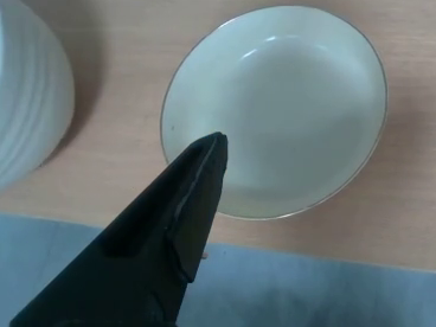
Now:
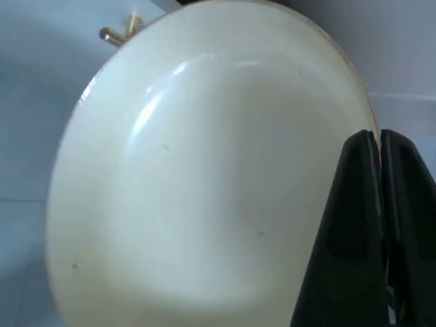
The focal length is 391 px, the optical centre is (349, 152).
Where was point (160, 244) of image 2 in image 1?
out of view
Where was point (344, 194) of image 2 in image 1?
on the gripper
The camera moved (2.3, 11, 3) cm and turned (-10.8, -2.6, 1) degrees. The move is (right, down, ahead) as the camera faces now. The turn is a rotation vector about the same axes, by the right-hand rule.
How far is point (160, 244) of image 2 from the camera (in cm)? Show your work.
Match in image 1: out of view, so can't triangulate
Estimated depth ≈ 15.5 cm
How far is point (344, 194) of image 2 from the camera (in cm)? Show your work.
Match in image 1: it moves with the camera, so can't triangulate
Estimated depth ≈ 9.3 cm
